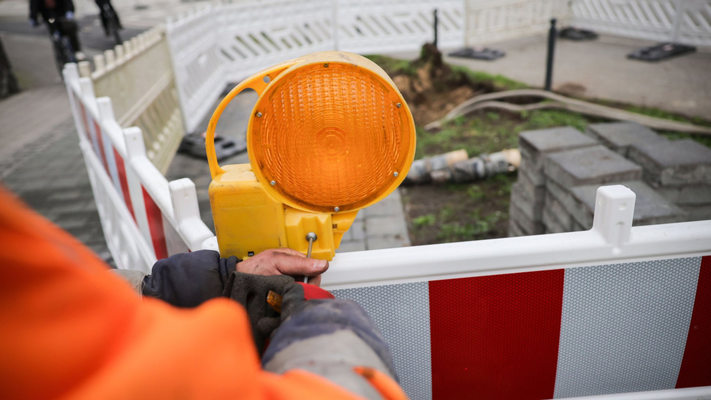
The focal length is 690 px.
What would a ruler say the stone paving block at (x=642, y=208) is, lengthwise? 1.0 feet
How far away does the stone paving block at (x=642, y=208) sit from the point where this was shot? 6.3 feet
